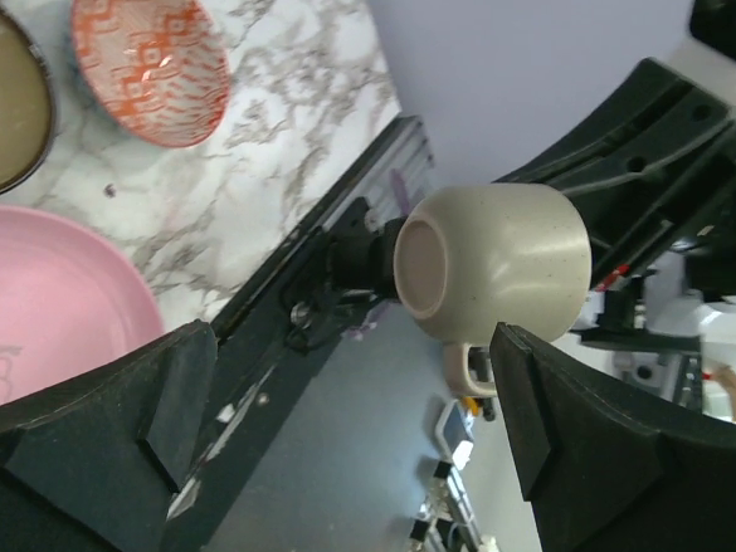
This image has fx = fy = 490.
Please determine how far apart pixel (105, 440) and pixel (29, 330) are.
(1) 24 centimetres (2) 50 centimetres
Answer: (1)
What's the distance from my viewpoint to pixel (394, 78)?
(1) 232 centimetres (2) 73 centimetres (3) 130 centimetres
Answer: (2)
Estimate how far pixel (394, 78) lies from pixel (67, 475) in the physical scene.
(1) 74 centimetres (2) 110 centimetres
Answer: (1)
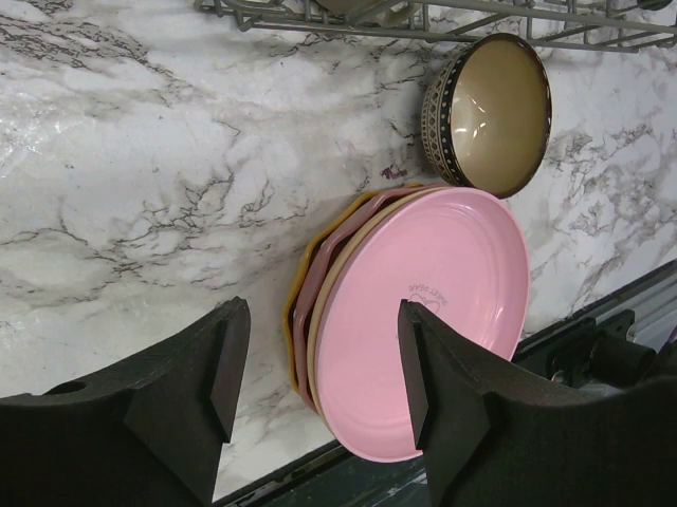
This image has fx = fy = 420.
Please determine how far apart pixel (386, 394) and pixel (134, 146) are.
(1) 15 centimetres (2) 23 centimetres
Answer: (2)
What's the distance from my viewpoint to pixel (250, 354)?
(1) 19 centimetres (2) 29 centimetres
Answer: (2)
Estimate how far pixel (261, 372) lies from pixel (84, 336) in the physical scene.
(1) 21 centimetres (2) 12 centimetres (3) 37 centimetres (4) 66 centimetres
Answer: (2)
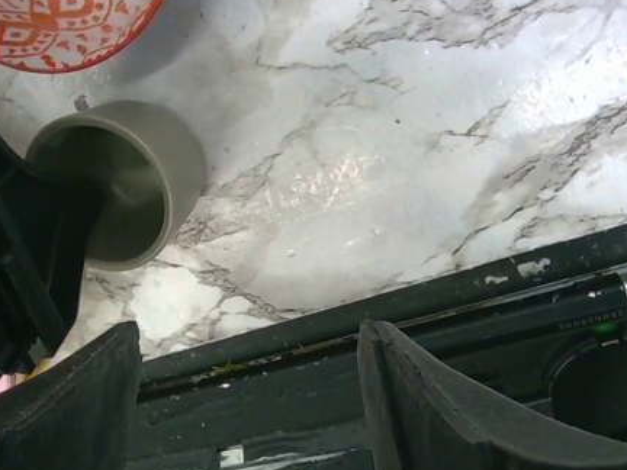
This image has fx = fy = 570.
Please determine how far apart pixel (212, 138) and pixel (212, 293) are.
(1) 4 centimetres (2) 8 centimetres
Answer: (2)
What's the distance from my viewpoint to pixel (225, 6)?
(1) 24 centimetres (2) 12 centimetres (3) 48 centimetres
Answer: (1)
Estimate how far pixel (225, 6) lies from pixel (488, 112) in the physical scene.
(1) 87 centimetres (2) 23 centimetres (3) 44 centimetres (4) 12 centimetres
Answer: (4)
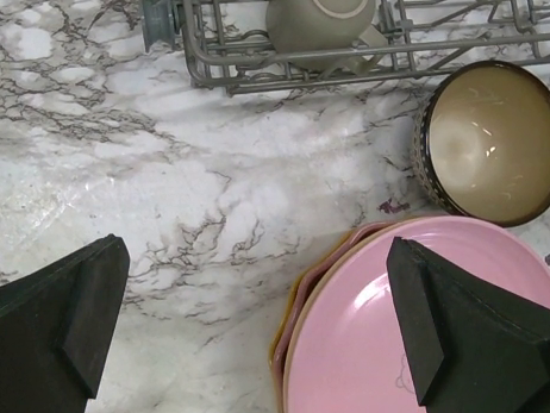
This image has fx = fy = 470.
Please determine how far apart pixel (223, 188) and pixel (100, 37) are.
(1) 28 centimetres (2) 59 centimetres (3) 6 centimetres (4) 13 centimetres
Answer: (4)
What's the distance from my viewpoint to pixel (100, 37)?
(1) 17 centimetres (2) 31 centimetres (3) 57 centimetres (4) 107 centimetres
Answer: (2)
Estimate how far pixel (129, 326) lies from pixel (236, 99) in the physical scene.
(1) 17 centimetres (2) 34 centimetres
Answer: (1)
